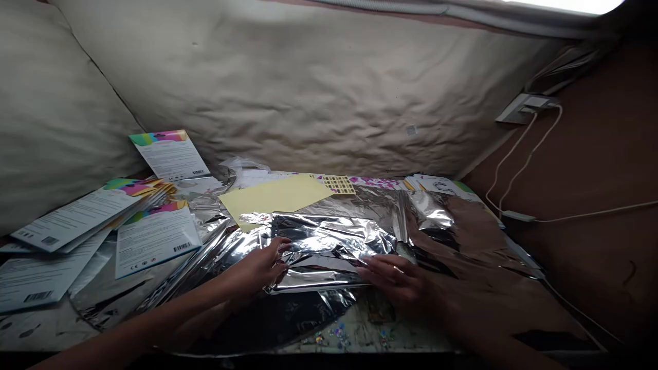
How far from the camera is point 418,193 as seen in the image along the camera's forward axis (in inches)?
22.96

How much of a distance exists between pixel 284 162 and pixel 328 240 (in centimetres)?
40.6

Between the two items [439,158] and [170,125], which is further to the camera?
[439,158]

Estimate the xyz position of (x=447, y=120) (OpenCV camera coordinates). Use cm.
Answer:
(38.0, -25.9, 48.7)

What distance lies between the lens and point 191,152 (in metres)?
0.535

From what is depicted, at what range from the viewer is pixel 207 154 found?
589 mm

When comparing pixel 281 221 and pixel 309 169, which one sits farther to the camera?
pixel 309 169

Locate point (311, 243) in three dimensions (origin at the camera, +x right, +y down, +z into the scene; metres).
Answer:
(-0.026, 0.194, 0.400)

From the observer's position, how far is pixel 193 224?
0.399 m

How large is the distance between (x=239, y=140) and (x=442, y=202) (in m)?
0.742

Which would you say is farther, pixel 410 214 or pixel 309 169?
pixel 309 169

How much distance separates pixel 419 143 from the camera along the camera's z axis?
1.811 ft

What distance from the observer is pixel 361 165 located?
642 mm

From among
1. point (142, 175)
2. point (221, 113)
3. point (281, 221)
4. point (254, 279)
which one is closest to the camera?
point (254, 279)

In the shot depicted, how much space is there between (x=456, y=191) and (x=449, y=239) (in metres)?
0.256

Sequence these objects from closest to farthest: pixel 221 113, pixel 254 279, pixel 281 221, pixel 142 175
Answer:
1. pixel 254 279
2. pixel 281 221
3. pixel 221 113
4. pixel 142 175

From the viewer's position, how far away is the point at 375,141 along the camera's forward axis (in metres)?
0.548

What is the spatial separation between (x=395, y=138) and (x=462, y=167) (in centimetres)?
38.1

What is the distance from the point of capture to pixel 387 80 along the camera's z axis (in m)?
0.402

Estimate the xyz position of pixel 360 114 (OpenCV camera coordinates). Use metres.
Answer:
(0.116, -0.277, 0.478)

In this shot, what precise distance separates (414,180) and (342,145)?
0.341 metres

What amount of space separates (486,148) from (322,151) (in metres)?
0.587

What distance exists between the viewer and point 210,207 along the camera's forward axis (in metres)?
0.460
